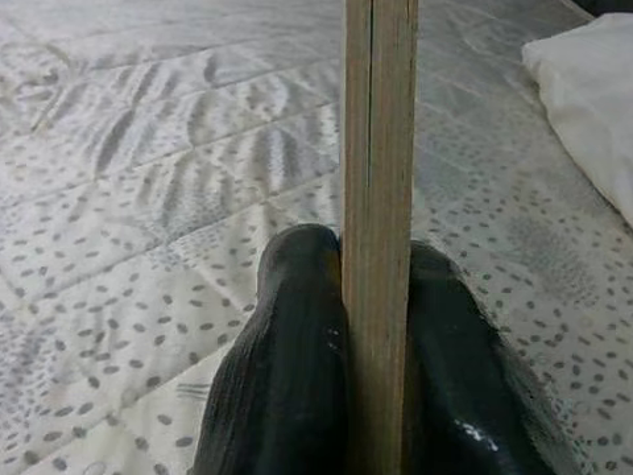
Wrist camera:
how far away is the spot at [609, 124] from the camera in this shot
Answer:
52.7 cm.
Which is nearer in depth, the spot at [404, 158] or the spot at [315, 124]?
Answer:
The spot at [404, 158].
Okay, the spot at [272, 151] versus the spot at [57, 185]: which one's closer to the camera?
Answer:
The spot at [57, 185].
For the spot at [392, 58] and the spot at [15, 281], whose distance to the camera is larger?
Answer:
The spot at [15, 281].
